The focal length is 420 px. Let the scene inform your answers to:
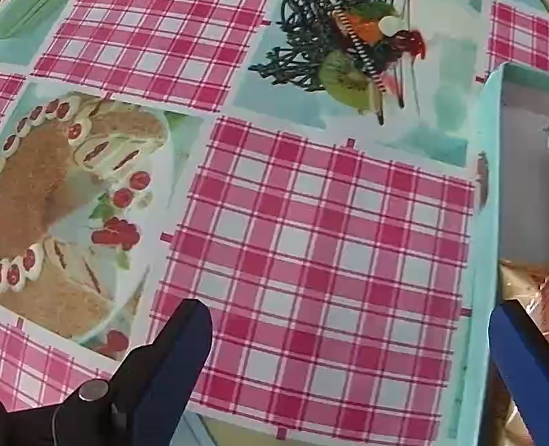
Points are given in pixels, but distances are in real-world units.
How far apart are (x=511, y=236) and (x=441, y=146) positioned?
55 millimetres

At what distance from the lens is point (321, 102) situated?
195 mm

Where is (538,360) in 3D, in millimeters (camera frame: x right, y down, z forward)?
(57, 32, 76)

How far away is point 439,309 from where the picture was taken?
0.539 feet

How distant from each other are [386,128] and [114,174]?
0.427 feet

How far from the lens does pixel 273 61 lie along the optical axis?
0.201 m

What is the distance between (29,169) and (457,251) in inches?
8.30

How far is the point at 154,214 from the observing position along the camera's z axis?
180 mm

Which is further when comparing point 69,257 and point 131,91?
point 131,91

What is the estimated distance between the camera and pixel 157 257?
174mm

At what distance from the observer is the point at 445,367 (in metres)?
0.157

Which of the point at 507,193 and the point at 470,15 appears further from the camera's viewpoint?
the point at 470,15

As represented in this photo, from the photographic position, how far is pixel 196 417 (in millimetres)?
155

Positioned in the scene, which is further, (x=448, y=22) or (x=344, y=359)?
(x=448, y=22)

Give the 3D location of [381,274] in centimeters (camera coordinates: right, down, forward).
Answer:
(4.4, 2.2, 17.0)

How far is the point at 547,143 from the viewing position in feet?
0.596

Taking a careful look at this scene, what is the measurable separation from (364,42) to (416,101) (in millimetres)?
44

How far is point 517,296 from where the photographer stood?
13.3 centimetres

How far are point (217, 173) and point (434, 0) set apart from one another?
15.8 centimetres

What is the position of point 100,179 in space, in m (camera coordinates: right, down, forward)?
(-0.082, -0.019, 0.185)
